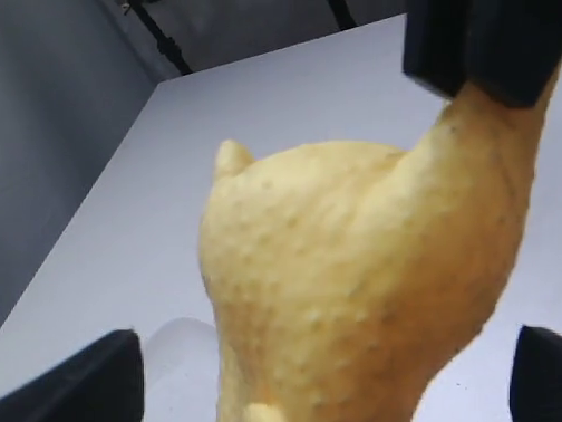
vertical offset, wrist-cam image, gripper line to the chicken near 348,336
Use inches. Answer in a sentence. Move 1.1 inches up.
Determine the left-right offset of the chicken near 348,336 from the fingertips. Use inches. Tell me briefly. Roughly 0.1 inches right.
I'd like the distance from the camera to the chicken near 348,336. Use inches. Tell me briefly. Approximately 3.5 inches.
